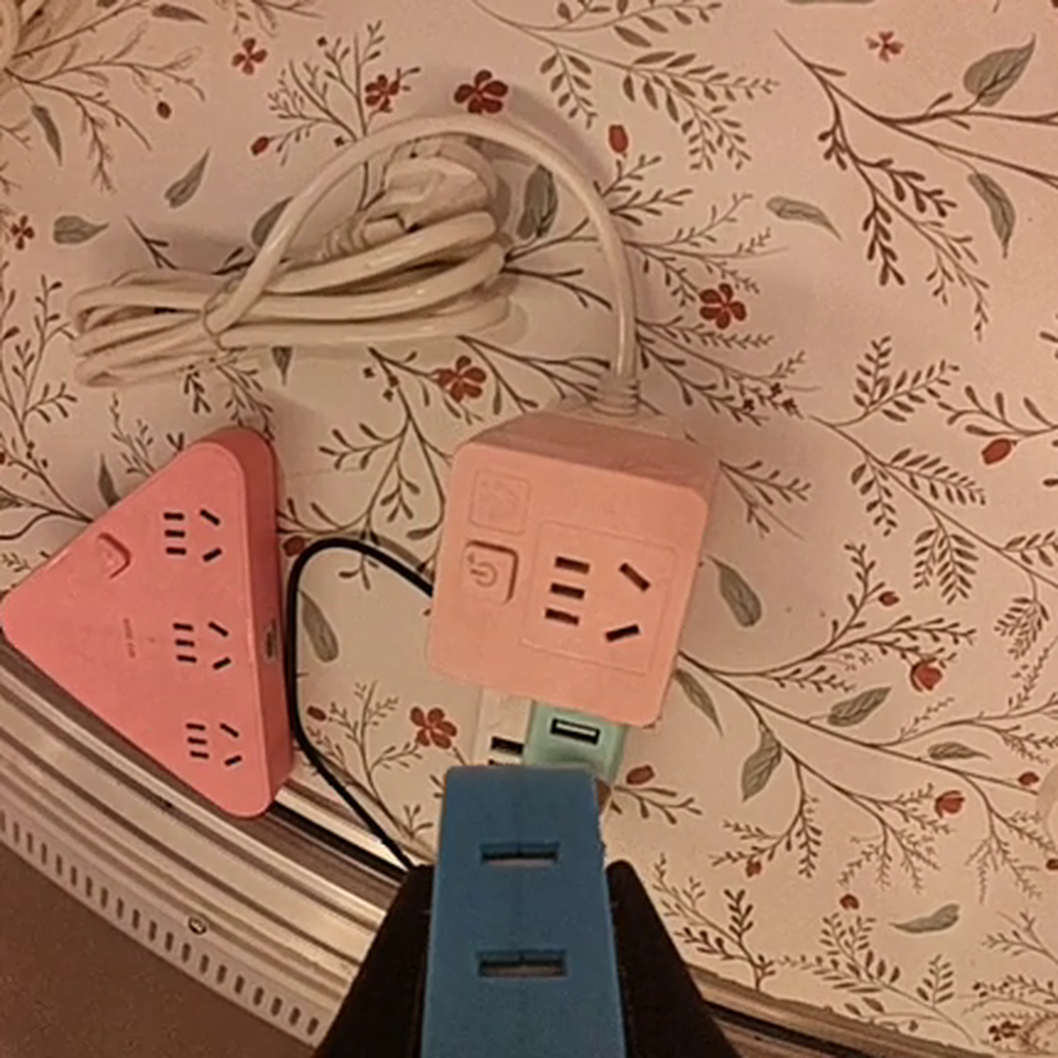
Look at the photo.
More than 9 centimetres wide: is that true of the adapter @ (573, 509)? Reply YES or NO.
NO
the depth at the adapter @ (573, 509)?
18.4 centimetres
